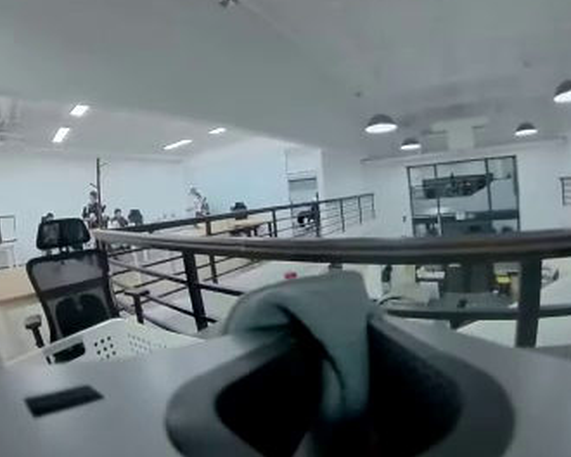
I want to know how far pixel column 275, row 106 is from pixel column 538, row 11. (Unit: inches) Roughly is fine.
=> Roughly 166in.
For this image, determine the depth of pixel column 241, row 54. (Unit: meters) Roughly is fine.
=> Estimated at 3.11m.
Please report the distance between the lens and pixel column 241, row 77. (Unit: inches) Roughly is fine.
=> Approximately 127in.
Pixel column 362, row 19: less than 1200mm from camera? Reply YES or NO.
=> NO
